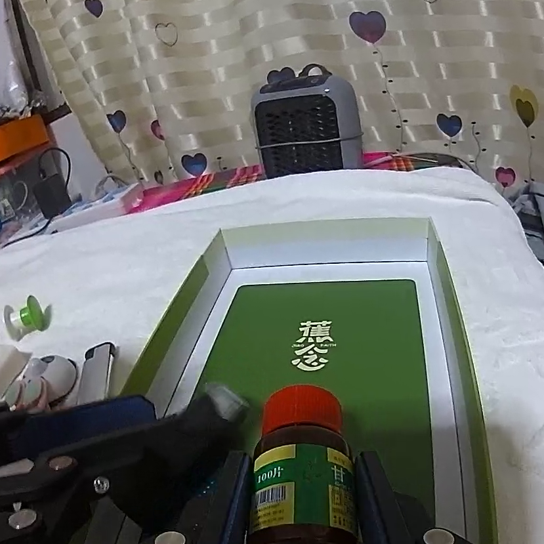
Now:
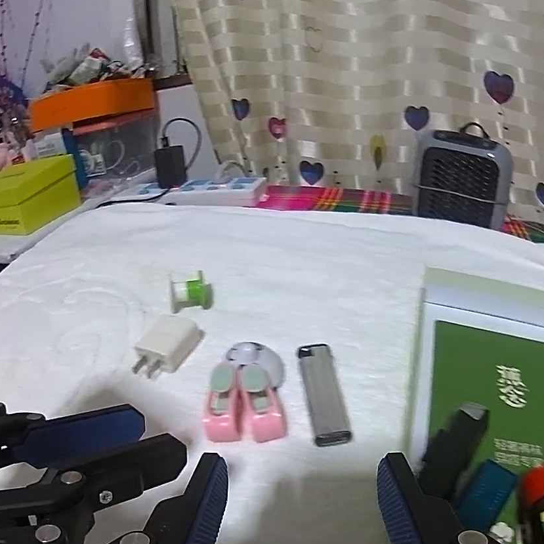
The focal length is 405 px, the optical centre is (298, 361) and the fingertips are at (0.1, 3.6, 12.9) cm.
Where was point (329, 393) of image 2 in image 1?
[95, 393]
